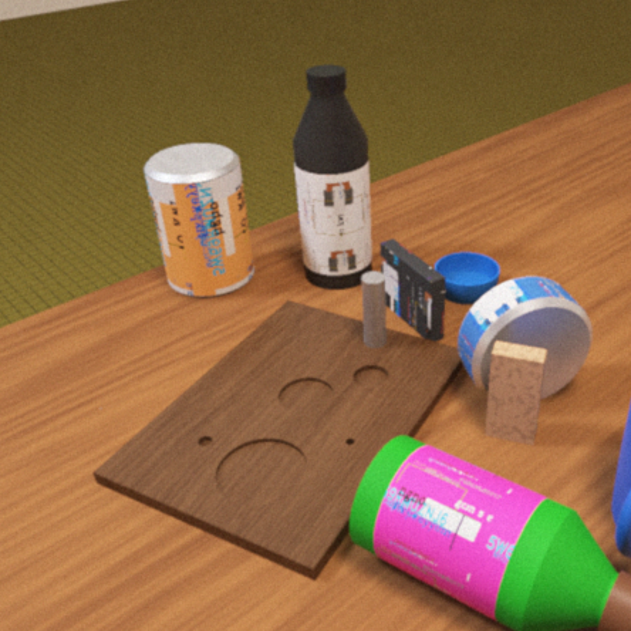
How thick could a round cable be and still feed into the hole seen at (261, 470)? 5 cm
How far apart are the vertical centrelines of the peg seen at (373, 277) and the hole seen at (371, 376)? 4 cm
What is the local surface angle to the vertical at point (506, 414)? 0 deg
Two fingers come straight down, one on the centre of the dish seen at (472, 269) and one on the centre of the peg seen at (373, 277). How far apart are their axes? 11 cm
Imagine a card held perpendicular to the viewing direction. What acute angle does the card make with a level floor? 56 deg
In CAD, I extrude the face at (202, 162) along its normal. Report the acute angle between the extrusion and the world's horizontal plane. 90 deg
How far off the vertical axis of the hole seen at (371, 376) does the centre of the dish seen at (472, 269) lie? 15 cm
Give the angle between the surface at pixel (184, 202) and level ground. 90 deg
